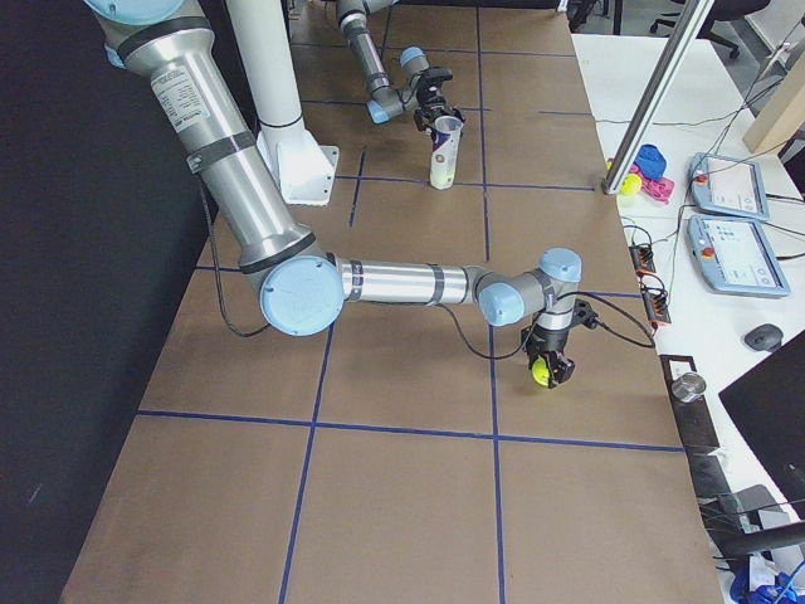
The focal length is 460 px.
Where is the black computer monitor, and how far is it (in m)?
(767, 403), 0.881 m
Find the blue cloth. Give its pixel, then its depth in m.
(649, 159), 1.679 m
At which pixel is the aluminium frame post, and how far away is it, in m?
(686, 28), 1.030 m
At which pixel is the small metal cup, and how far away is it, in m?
(687, 386), 1.083 m
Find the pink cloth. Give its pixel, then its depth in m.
(662, 189), 1.578 m
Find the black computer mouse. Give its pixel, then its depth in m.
(764, 337), 1.229 m
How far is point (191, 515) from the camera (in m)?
0.92
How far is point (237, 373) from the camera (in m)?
1.09
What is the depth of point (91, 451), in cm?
104.1
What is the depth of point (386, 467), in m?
0.97
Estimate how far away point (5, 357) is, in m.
0.77
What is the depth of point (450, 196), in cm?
142.7
